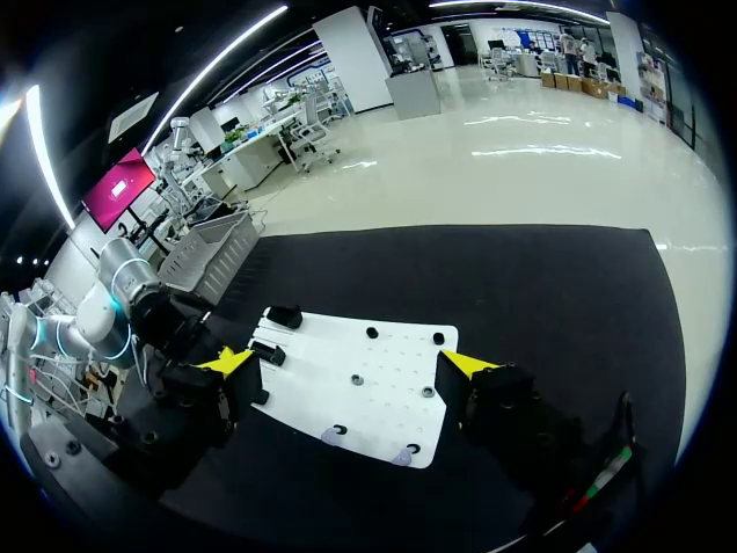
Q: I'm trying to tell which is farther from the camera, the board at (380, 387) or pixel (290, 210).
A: Pixel (290, 210), by depth.
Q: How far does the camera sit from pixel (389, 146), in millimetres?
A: Depth: 2617 mm.
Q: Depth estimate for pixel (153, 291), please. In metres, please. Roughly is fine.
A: Roughly 0.23 m.
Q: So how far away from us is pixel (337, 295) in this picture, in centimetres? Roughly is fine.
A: That's 36 cm.
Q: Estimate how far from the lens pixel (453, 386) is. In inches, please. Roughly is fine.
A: Around 3 in.
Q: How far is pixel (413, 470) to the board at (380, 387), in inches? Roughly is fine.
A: ~4 in
